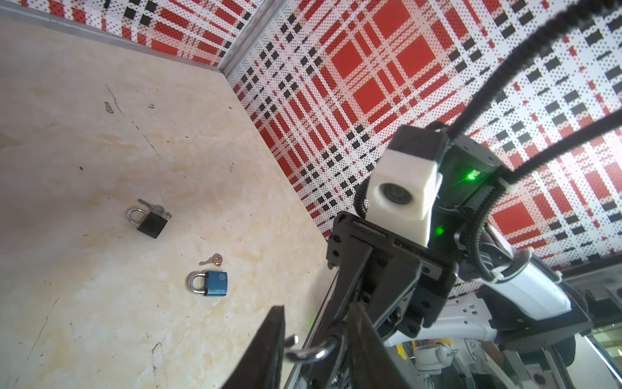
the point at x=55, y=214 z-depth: 27.1 cm.
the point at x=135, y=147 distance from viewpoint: 38.5 cm.
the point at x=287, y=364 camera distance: 42.0 cm.
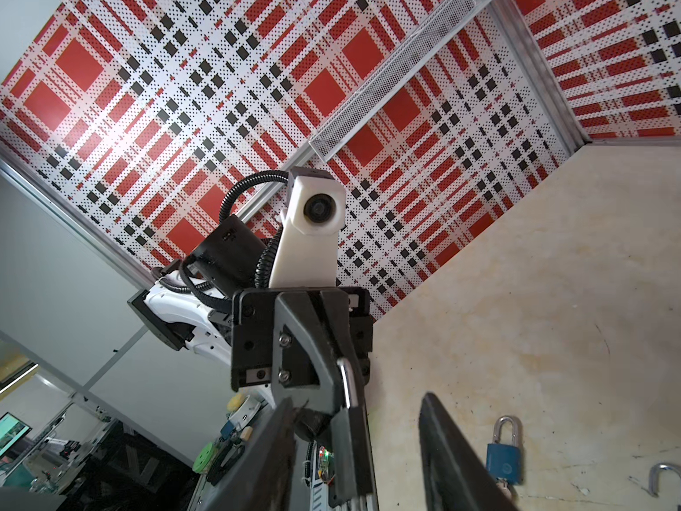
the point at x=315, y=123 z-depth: 69.3 cm.
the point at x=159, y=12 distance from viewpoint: 61.4 cm.
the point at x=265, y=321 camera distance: 20.0 cm.
